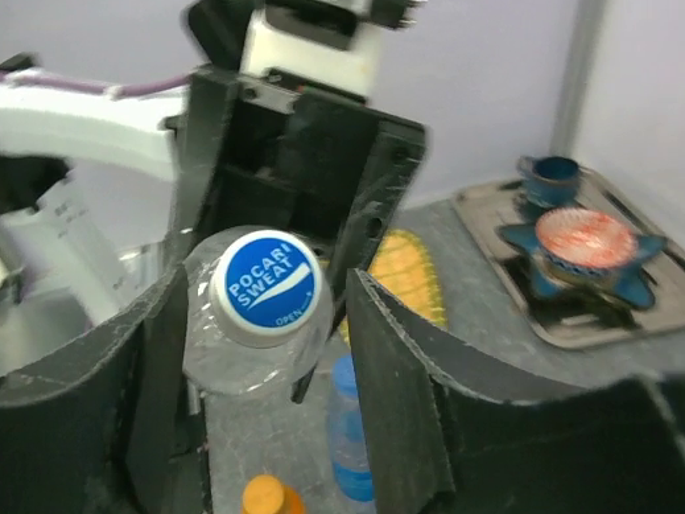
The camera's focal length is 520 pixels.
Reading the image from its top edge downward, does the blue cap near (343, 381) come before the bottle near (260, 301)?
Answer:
no
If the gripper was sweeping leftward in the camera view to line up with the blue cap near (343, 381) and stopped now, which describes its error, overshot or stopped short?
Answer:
overshot
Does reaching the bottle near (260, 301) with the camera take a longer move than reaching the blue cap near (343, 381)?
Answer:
no
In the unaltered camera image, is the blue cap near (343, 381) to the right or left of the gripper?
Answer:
right
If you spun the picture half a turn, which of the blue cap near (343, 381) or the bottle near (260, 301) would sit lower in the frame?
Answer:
the bottle
